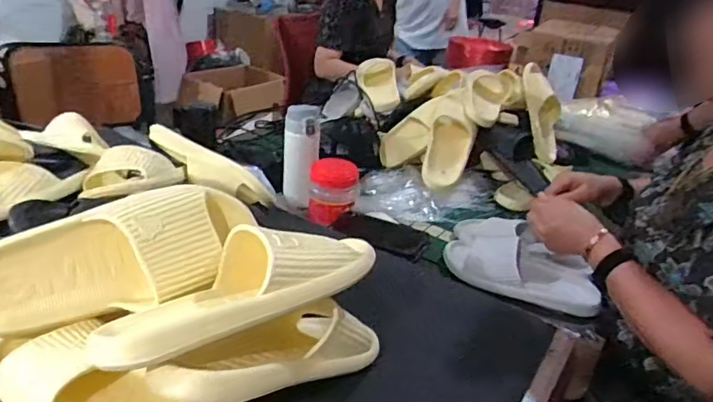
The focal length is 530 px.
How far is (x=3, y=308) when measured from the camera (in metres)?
0.45

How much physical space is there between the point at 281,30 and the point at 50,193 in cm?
196.6

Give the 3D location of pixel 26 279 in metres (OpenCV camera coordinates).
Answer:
(-0.288, 0.068, 0.463)

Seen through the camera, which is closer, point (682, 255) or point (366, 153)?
point (682, 255)

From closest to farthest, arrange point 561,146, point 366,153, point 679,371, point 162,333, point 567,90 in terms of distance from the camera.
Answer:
point 162,333 → point 679,371 → point 366,153 → point 561,146 → point 567,90

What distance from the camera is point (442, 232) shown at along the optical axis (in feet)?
3.62

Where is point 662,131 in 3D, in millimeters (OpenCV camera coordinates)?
(1207, -274, 2101)

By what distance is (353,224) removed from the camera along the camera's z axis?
0.98 meters

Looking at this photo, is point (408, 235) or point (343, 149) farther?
point (343, 149)

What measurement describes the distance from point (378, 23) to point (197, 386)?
2184 millimetres

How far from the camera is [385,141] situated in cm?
143.9

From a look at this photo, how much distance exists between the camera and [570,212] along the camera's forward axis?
0.82m

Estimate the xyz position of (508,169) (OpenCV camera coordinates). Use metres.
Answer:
(0.350, -0.073, 1.224)

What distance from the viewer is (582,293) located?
0.90 metres

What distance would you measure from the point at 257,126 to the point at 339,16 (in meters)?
1.03

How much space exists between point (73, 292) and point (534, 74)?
1353mm

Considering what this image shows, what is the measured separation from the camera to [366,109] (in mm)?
1560

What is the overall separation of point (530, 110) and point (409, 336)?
100.1 cm

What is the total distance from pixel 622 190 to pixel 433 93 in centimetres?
69.7

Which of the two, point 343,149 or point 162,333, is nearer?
point 162,333

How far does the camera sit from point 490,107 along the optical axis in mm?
1318

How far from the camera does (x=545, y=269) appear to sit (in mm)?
957

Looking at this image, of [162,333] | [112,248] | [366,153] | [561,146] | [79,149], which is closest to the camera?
[162,333]
